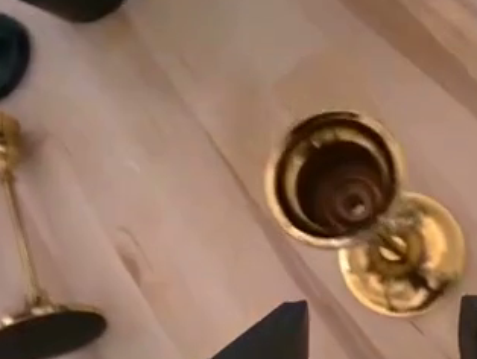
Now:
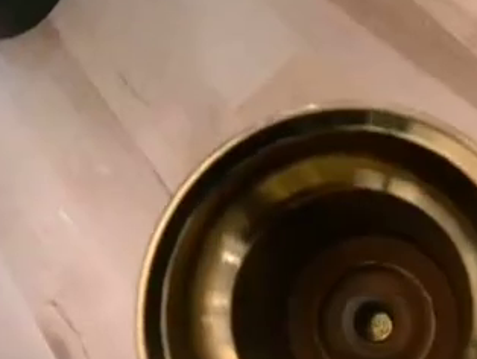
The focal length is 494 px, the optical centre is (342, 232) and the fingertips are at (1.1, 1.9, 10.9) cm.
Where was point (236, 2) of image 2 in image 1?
[271, 1]
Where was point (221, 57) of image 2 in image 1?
[259, 45]
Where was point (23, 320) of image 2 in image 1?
[101, 241]
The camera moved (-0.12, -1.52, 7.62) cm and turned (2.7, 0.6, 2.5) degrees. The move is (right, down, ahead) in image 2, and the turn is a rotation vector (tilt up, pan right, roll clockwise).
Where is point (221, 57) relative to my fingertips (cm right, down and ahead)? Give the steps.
Same point in image 1: (259, 45)
Lens distortion: small
Corrected for the turn = (259, 45) rotated by (-2.7, -0.6, -2.5) degrees = (248, 75)
Shift in x = 248 - 221 = 27 px
Pixels from centre = 248 - 342 = -94 px
Depth = (focal length × move right - pixels from centre × move ahead) / shift = (494 × (-0.12) - (-94) × 7.62) / 27 = (-59.28 - (-716.28)) / 27 = 657 / 27 = 24.3 cm
Right of the camera = (x - centre x) × depth / focal length = (221 - 342) × 24.3 / 494 = -6.0 cm
Down from the camera = (y - centre y) × depth / focal length = (57 - 232) × 24.3 / 494 = -8.6 cm
From the fingertips = (right, down, depth) - fingertips = (-6.0, -8.6, 24.3) - (1.1, 1.9, 10.9) = (-7.1, -10.5, 13.4) cm
If I closed now, would that point be between the fingertips? no
